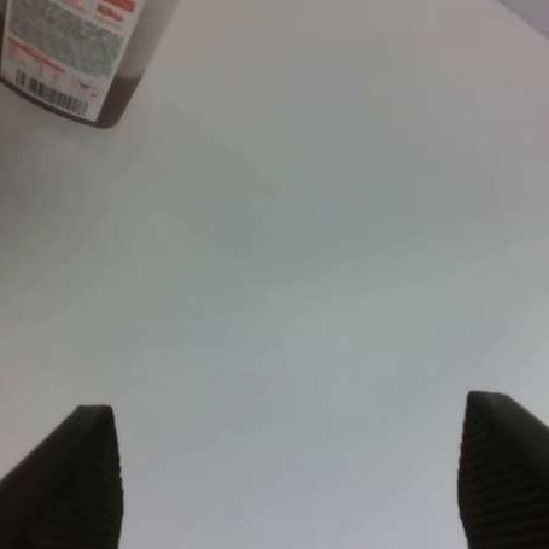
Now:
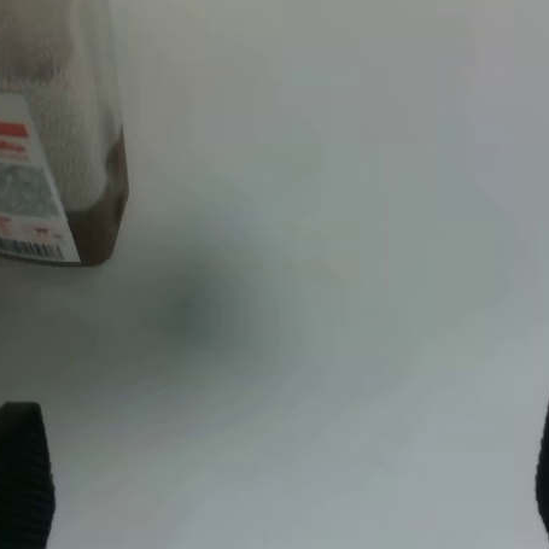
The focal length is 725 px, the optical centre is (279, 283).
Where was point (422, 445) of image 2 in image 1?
[318, 325]
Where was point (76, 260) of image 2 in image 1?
[93, 119]
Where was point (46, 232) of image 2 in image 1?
[87, 89]
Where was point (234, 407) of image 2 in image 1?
[190, 264]
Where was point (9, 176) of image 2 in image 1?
[93, 37]
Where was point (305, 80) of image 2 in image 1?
[290, 31]
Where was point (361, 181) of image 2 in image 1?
[315, 122]
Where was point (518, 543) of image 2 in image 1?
[368, 405]
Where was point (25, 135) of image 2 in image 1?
[131, 10]
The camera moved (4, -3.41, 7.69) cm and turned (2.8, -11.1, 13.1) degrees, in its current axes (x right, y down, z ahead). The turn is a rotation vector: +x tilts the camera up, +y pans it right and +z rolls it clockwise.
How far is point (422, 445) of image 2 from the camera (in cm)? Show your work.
Same point in image 1: (318, 325)
Lens distortion: small
Without the rotation = (318, 325) rotated by (-2.8, 11.1, -13.1) degrees = (474, 336)
Shift in y = 336 − 445 = -109 px
Pixels from centre = 336 − 283 = 53 px
Depth = (focal length × move down − pixels from centre × move ahead) / shift = (725 × (-3.41) − 53 × 7.69) / (-109) = (-2472.25 − 407.57) / (-109) = -2879.82 / (-109) = 26.4 cm
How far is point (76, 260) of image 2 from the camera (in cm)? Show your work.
Same point in image 1: (93, 119)
Lens distortion: small
Without the rotation = (93, 119) rotated by (-2.8, 11.1, -13.1) degrees = (210, 189)
Shift in x = 210 − 76 = 134 px
Pixels from centre = 210 − 279 = -69 px
Depth = (focal length × move right − pixels from centre × move ahead) / shift = (725 × 4 − (-69) × 7.69) / 134 = (2900 − (-530.61)) / 134 = 3430.61 / 134 = 25.6 cm
